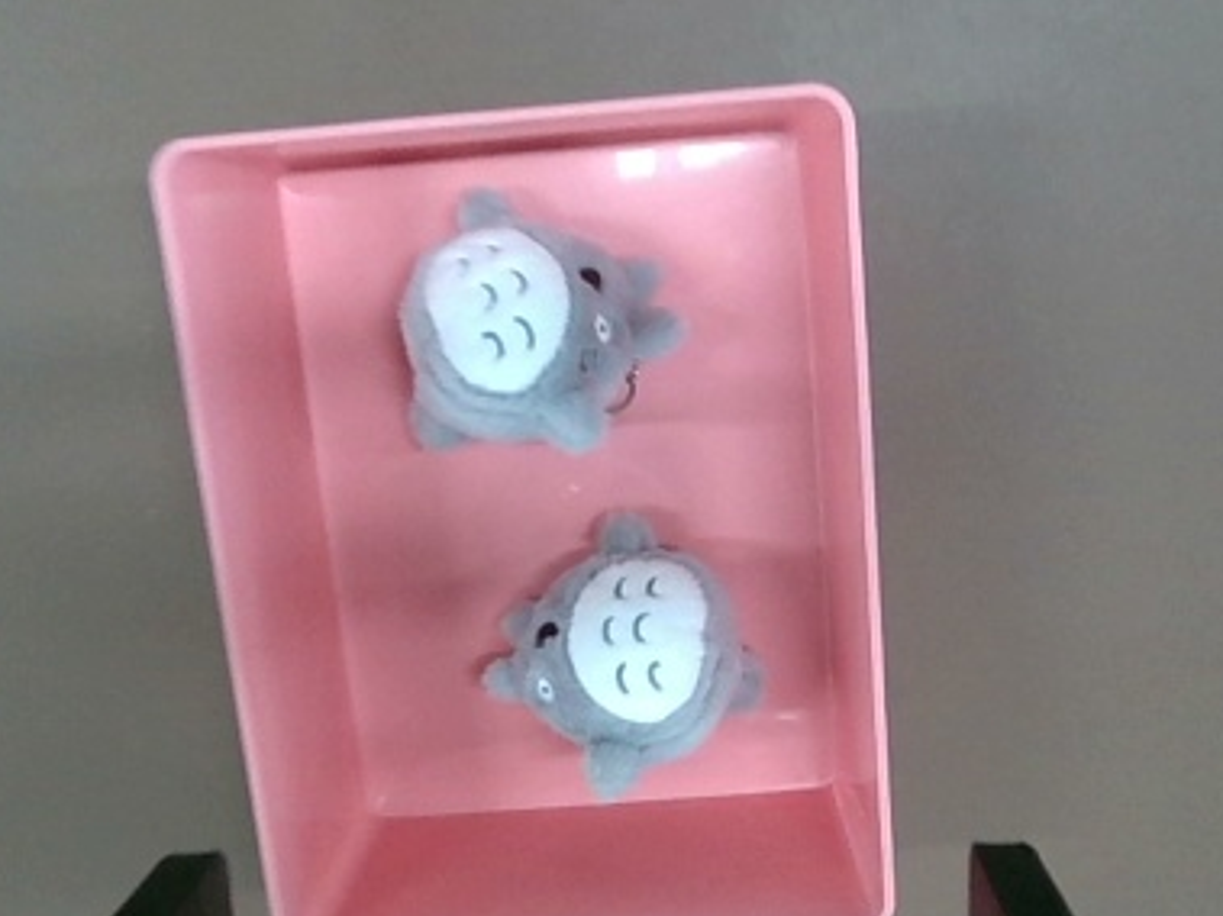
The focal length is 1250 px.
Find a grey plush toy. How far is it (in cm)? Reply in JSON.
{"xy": [630, 659], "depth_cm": 49.4}
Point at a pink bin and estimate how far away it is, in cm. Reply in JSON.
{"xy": [437, 830], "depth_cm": 57.1}
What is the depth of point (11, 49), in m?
0.516
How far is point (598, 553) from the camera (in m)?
0.554
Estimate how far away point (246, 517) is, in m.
0.478
